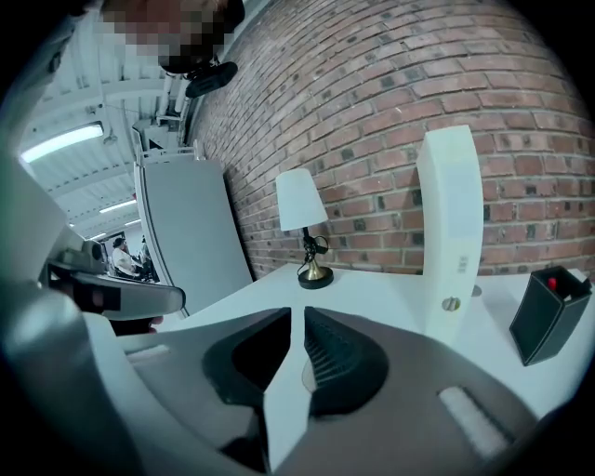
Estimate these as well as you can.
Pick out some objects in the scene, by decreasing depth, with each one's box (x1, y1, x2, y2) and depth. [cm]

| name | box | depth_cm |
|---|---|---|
| grey partition panel | [143, 161, 252, 314] | 74.7 |
| table lamp | [276, 168, 334, 289] | 39.7 |

